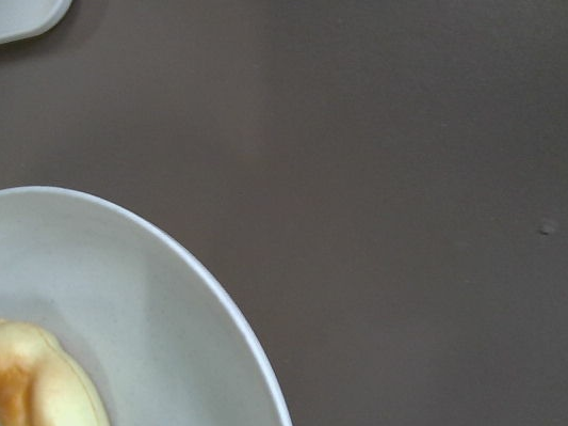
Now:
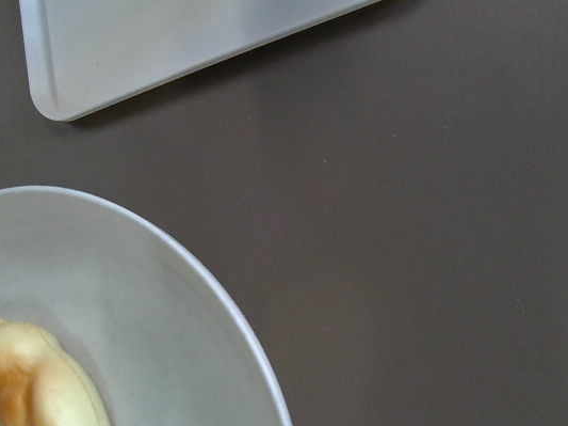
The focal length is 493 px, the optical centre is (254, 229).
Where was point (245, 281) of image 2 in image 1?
out of view
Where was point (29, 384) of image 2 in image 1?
moved
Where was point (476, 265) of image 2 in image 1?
hidden
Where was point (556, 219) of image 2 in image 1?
hidden
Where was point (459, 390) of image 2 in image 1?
hidden
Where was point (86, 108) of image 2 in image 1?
out of view
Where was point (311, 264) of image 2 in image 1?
out of view
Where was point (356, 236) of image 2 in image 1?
out of view
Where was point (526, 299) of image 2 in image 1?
hidden
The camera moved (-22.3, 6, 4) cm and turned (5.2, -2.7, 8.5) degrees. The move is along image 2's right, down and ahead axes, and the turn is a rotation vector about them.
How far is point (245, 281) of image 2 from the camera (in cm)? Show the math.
In image 1: out of view, so can't triangulate
Depth by eye ≈ 31.2 cm
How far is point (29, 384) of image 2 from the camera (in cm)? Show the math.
In image 1: it moved, so can't triangulate
Depth by eye ≈ 16.5 cm
